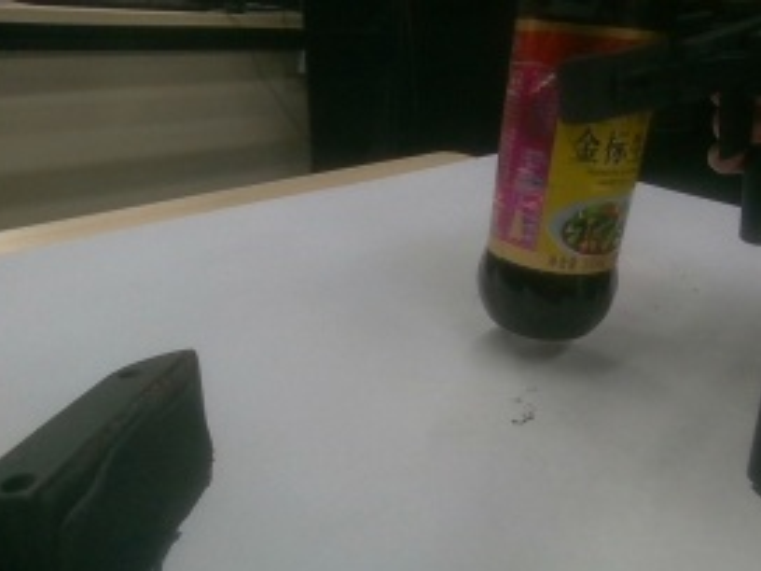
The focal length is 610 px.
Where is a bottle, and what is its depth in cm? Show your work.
Position in the image: (569, 163)
Endpoints: (498, 148), (635, 177)
Apparent size = √((635 - 498)² + (177 - 148)²) = 140 px
Physical size ≈ 5.9 cm
Distance = focal length · physical size / apparent size = 610 · 5.9 / 140 = 25.7 cm
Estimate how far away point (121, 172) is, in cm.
152.1
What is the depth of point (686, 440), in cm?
25.7
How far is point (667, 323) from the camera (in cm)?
35.4
